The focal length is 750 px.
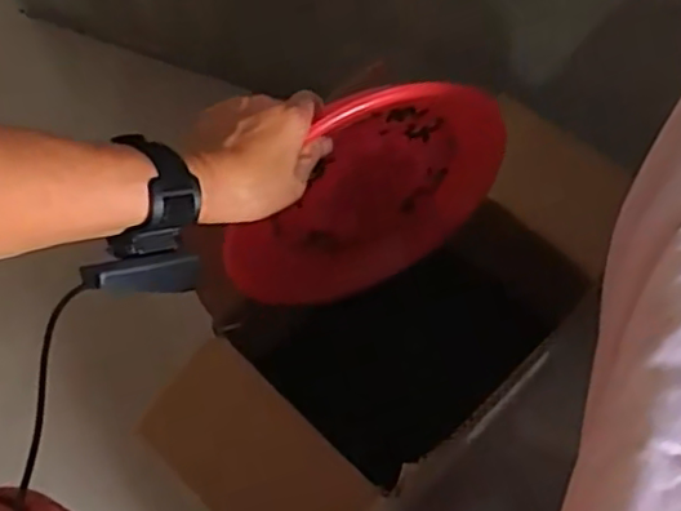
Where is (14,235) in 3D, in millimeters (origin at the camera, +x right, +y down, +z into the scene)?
(-173, -11, 399)

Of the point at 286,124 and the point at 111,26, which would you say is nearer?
the point at 286,124

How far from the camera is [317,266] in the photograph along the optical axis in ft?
2.265

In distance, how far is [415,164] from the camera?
2.172 ft

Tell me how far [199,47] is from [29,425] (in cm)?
53.0

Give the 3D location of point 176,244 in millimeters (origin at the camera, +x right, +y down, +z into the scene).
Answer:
(-104, -7, 473)

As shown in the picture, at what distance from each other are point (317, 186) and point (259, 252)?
0.246 feet

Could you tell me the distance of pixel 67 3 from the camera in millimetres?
1091

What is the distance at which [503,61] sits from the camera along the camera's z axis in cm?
87.2

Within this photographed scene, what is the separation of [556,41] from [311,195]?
0.371m

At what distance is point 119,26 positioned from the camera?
1.066 meters

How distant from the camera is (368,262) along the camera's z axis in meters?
0.714

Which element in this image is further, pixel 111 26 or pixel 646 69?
pixel 111 26

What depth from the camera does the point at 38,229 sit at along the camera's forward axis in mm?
405

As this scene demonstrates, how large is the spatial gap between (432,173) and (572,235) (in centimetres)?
21.8

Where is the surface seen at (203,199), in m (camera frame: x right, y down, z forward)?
(-0.085, -0.035, 0.463)

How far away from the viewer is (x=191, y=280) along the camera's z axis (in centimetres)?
48.3

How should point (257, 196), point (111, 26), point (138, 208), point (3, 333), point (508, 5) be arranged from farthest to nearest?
point (111, 26), point (508, 5), point (3, 333), point (257, 196), point (138, 208)

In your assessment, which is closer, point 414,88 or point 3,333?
point 414,88

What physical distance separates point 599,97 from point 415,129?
1.044ft

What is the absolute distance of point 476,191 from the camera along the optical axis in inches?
27.42

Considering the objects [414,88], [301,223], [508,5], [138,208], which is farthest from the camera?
[508,5]
